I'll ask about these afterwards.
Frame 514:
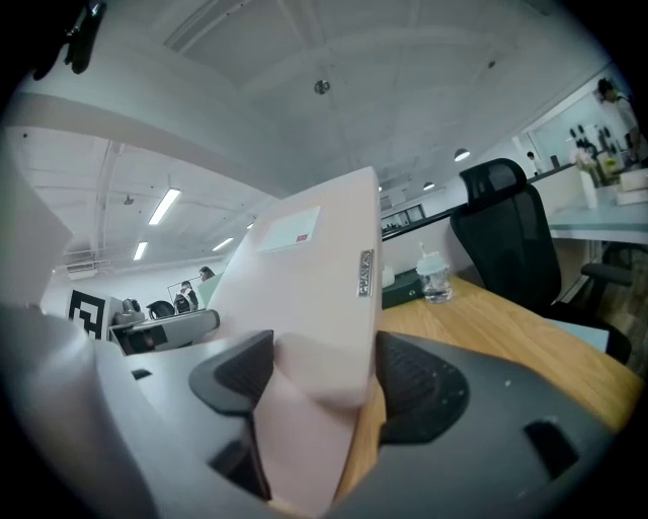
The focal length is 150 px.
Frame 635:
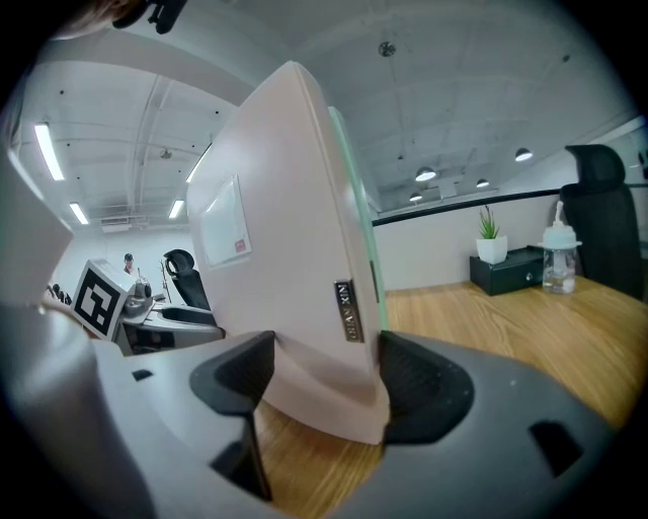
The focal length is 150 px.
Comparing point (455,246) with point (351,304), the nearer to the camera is point (351,304).
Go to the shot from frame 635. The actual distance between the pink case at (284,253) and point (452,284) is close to 1.8 ft.
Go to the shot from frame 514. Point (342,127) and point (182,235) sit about 17.4 ft from each other.
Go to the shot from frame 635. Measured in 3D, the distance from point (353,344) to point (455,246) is 1.7 ft.
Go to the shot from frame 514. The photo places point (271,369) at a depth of 0.3 ft.
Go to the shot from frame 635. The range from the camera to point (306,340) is 0.3 ft.
